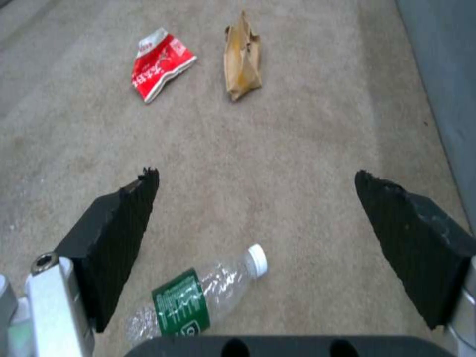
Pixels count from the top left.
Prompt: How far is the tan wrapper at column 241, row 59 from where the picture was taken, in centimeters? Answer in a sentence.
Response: In camera coordinates, the tan wrapper at column 241, row 59 has a depth of 51.4cm.

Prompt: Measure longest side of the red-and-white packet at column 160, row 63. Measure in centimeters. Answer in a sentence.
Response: End to end, the red-and-white packet at column 160, row 63 spans about 15.0cm.

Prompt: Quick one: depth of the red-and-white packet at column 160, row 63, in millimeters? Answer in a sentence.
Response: Along the camera's viewing axis, the red-and-white packet at column 160, row 63 is 577mm out.

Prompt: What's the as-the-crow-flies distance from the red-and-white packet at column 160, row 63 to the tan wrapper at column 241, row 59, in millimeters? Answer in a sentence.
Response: A string stretched from the red-and-white packet at column 160, row 63 to the tan wrapper at column 241, row 59 would measure 204mm.

